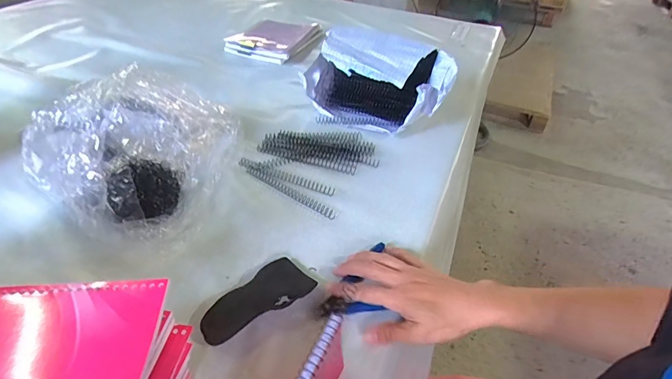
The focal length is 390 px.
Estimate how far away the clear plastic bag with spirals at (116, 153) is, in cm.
49.9
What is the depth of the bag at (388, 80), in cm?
68.4
